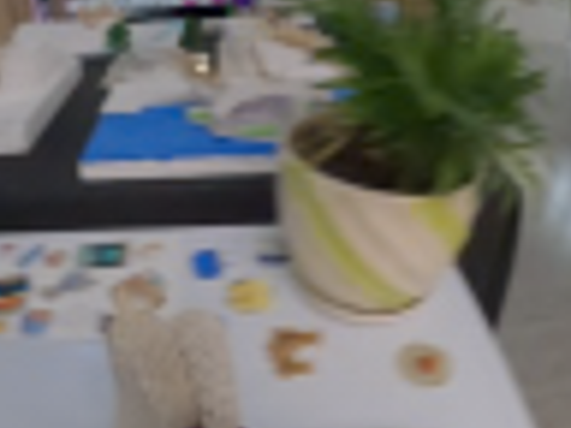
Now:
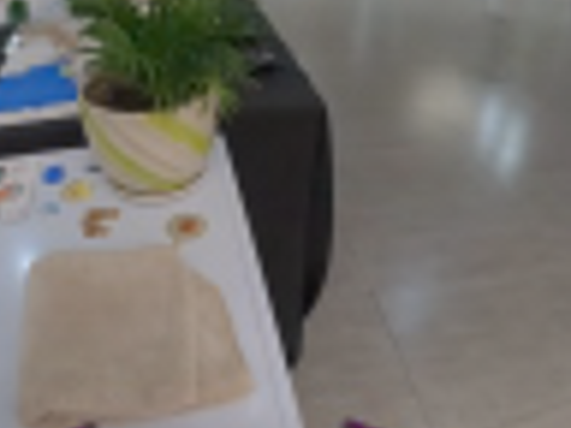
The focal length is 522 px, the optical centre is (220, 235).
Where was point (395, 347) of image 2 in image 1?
out of view
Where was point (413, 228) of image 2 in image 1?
[529, 317]
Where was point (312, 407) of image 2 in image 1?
out of view
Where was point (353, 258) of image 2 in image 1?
hidden
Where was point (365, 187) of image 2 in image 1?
hidden
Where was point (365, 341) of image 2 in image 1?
out of view
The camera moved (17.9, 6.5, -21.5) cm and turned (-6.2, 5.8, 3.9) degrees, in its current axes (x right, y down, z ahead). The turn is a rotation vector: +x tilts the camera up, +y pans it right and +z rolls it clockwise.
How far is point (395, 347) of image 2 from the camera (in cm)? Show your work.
In image 1: out of view, so can't triangulate
Depth ≈ 146.6 cm
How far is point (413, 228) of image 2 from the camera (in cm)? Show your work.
In image 1: (529, 317)
Lens distortion: too large to triangulate
Depth ≈ 187.5 cm
